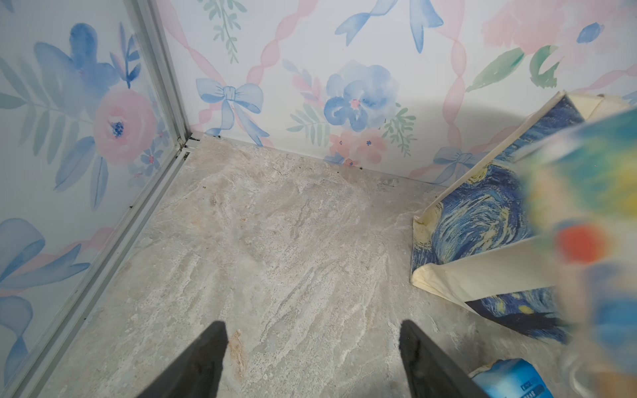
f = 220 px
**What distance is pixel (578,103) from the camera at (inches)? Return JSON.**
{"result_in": 9.5}

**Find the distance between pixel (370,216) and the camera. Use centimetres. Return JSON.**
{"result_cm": 48.2}

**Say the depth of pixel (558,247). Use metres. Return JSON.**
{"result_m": 0.233}

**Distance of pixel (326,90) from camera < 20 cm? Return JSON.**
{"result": false}

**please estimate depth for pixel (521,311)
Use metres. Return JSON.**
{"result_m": 0.294}

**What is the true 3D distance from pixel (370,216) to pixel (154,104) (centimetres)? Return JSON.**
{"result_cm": 49.4}

